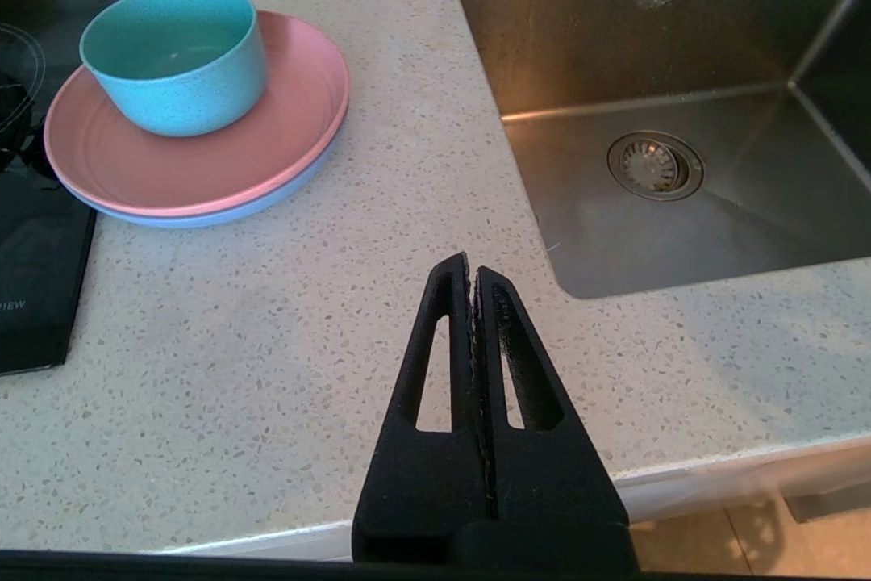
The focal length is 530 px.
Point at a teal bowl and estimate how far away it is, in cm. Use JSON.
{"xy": [172, 51], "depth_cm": 38.6}
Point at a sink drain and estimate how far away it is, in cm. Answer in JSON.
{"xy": [656, 166], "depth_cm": 66.1}
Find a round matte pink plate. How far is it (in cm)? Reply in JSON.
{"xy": [150, 174], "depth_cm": 35.8}
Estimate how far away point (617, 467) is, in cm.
26.5
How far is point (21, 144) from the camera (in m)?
0.396
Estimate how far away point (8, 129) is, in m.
0.404
